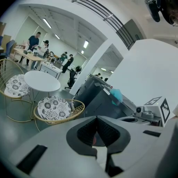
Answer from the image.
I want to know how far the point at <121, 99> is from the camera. 40 centimetres from the camera.
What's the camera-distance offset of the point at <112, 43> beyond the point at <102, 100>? Estimated 73 centimetres.
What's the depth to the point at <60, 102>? About 71 centimetres.
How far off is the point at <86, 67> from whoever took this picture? It's about 155 centimetres away.
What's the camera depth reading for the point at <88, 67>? Its depth is about 155 centimetres.
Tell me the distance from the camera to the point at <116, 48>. Roughly 141 centimetres from the viewpoint.
